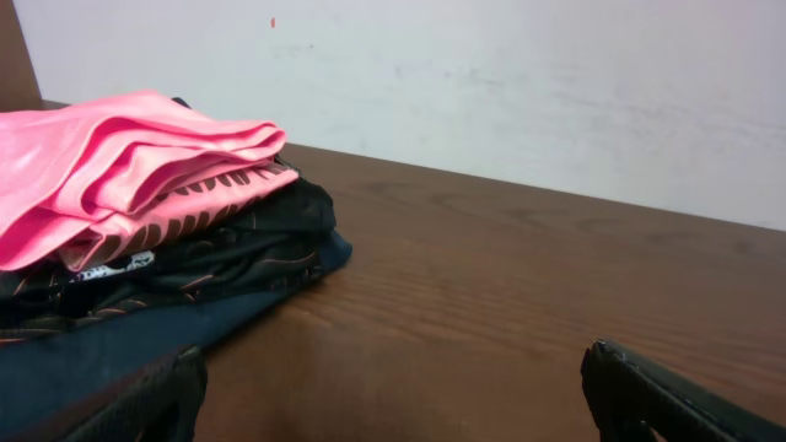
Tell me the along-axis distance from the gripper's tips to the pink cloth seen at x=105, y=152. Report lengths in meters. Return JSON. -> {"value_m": 0.124}
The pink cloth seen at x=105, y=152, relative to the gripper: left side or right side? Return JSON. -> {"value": "left"}
